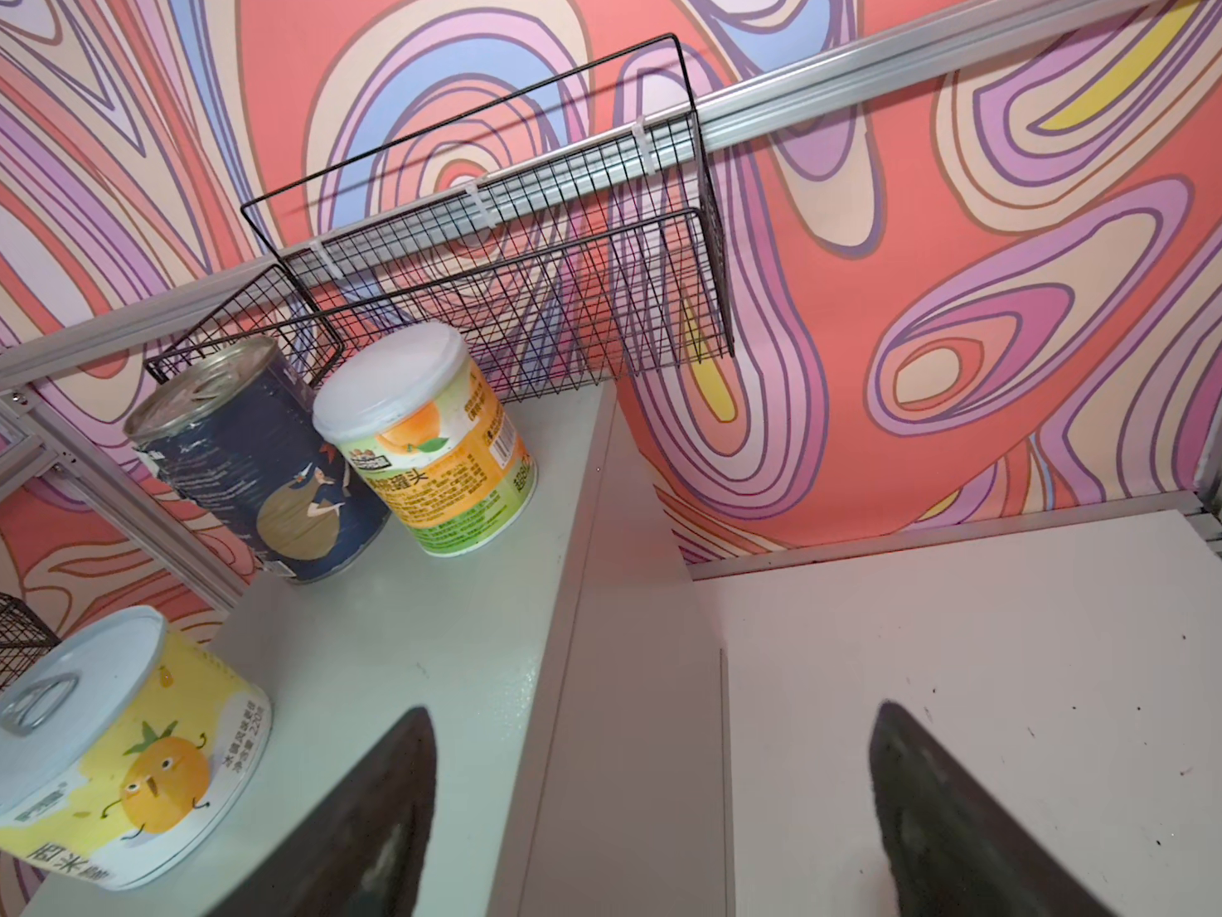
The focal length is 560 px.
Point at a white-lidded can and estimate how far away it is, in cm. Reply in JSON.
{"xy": [104, 766], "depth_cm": 19.1}
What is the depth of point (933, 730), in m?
0.47
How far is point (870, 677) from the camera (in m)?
0.52
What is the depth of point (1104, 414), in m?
0.53
